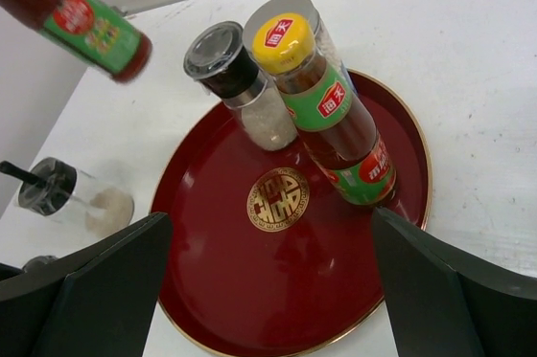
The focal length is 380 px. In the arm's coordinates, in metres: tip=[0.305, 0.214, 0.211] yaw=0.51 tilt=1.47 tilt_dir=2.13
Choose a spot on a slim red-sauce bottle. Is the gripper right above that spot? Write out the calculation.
Slim red-sauce bottle: pixel (80, 18)
Where the gripper would land: (387, 314)
Error right in the picture ≈ -0.152 m
Error up in the picture ≈ 0.191 m
Picture right, in the arm's axes = (cos(yaw), sin(yaw)) = (cos(0.51), sin(0.51)) = (0.873, 0.488)
Picture up, in the arm's axes = (-sin(yaw), cos(yaw)) = (-0.488, 0.873)
Move = error right × picture right + error up × picture up = -0.152 × (0.873, 0.488) + 0.191 × (-0.488, 0.873) = (-0.226, 0.093) m
Goal = tip + move = (0.305, 0.214) + (-0.226, 0.093) = (0.079, 0.307) m
Length of the move = √((-0.226)² + 0.093²) = 0.244 m
Lined up (within 0.02 m)? 0.244 ≥ 0.02, so no
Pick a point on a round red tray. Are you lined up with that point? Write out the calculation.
Round red tray: pixel (252, 305)
Where the gripper would land: (387, 314)
Error right in the picture ≈ -0.119 m
Error up in the picture ≈ 0.021 m
Picture right, in the arm's axes = (cos(yaw), sin(yaw)) = (cos(0.51), sin(0.51)) = (0.873, 0.488)
Picture up, in the arm's axes = (-sin(yaw), cos(yaw)) = (-0.488, 0.873)
Move = error right × picture right + error up × picture up = -0.119 × (0.873, 0.488) + 0.021 × (-0.488, 0.873) = (-0.114, -0.040) m
Goal = tip + move = (0.305, 0.214) + (-0.114, -0.040) = (0.191, 0.174) m
Length of the move = √((-0.114)² + (-0.040)²) = 0.121 m
Lined up (within 0.02 m)? 0.121 ≥ 0.02, so no
